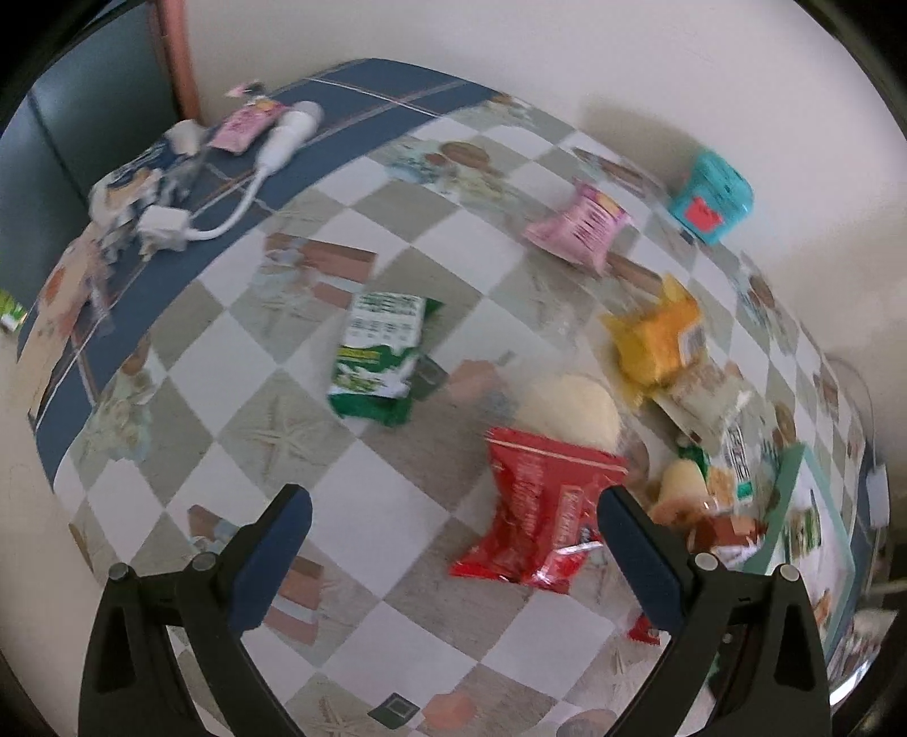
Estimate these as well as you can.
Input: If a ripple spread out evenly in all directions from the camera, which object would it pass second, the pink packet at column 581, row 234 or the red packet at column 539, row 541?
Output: The pink packet
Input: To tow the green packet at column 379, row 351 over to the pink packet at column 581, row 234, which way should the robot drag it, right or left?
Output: Right
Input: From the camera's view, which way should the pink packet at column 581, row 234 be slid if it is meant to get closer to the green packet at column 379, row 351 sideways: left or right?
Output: Left
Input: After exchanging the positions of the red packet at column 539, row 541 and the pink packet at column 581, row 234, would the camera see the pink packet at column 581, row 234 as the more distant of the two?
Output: No
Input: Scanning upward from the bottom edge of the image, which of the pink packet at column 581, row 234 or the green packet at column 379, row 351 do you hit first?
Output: The green packet
